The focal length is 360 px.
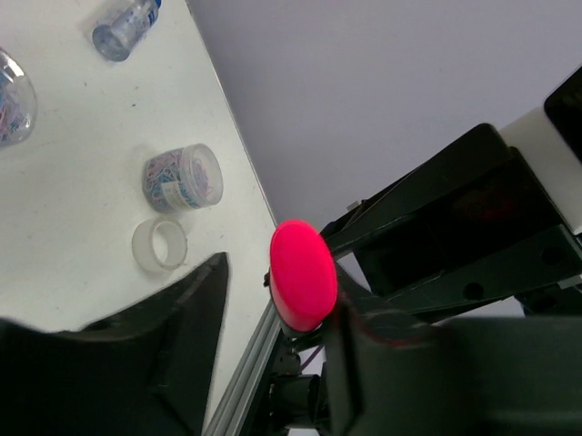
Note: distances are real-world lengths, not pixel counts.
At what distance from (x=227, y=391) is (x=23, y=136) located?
1.028 ft

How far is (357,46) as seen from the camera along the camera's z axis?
0.51 metres

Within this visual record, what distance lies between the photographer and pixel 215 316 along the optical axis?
0.411 feet

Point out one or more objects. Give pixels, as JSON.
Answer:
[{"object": "clear tape ring", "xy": [159, 245]}]

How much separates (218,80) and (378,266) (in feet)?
1.56

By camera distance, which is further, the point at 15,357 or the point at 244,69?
the point at 244,69

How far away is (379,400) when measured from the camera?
5.9cm

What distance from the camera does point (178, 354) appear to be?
8.4 centimetres

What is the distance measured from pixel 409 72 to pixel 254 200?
29.0cm

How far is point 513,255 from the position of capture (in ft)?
0.48

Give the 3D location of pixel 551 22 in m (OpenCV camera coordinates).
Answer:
(0.334, -0.249, 0.443)

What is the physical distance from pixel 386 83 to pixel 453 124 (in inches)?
4.62

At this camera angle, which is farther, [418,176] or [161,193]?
[161,193]

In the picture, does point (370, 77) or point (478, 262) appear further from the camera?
point (370, 77)

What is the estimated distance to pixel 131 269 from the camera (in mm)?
301

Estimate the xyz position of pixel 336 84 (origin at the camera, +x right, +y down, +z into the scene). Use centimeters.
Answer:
(7.8, -20.6, 53.4)

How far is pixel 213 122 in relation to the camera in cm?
47.1

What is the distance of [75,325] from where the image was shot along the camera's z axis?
0.805ft
